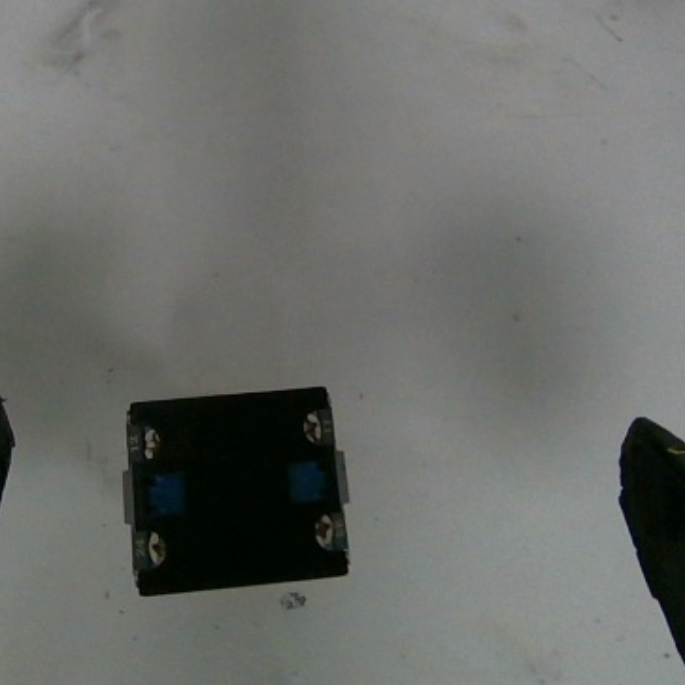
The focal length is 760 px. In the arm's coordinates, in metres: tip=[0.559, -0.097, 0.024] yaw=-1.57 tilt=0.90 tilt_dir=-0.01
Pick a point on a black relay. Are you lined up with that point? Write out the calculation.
Black relay: pixel (238, 489)
Going straight down, the gripper lands at: (288, 431)
Offset right in the image ≈ -0.008 m
Offset up in the image ≈ -0.009 m
Image right, in the arm's axes = (cos(yaw), sin(yaw)) = (cos(-1.57), sin(-1.57)) = (0.001, -1.000)
Image up, in the arm's axes = (-sin(yaw), cos(yaw)) = (1.000, 0.001)
Move = offset right * image right + offset up * image up = -0.008 * (0.001, -1.000) + (-0.009) * (1.000, 0.001) = (-0.009, 0.008) m
New position = tip + move = (0.559, -0.097) + (-0.009, 0.008) = (0.550, -0.089) m
Length of the move = sqrt((-0.009)^2 + 0.008^2) = 0.012 m
Lined up (within 0.02 m)? 0.012 < 0.02, so yes
